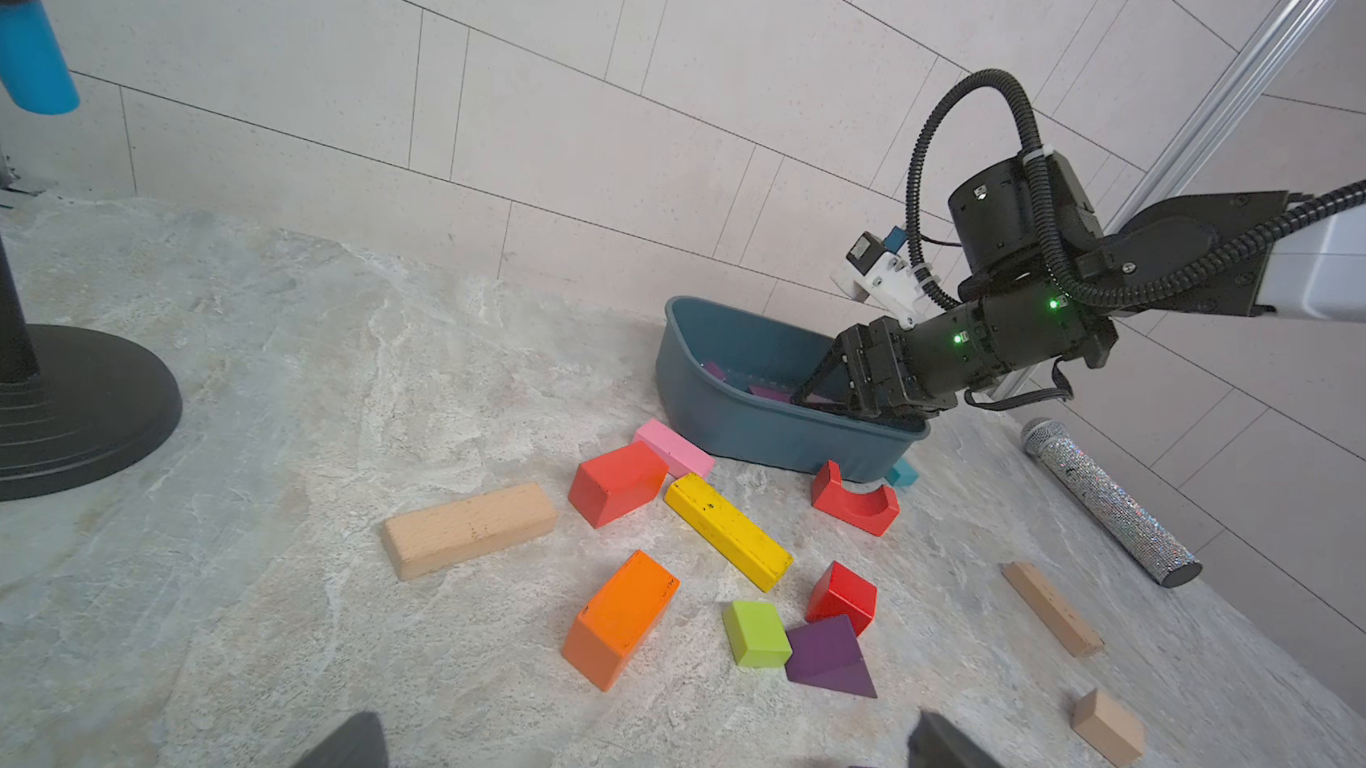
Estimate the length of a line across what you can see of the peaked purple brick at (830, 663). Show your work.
True size ≈ 4.6 cm
Opposite edges: (788, 678), (861, 653)
Size in the image = √((861 − 788)² + (678 − 653)²) = 77 px
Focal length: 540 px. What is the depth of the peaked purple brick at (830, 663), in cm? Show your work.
Depth = focal length × true size / size in the image = 540 × 4.6 / 77 = 32.3 cm
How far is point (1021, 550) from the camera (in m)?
0.553
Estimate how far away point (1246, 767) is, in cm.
42.2
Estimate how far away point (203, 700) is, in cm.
20.6
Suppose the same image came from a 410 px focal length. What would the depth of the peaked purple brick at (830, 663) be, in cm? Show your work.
Depth = focal length × true size / size in the image = 410 × 4.6 / 77 = 24.5 cm
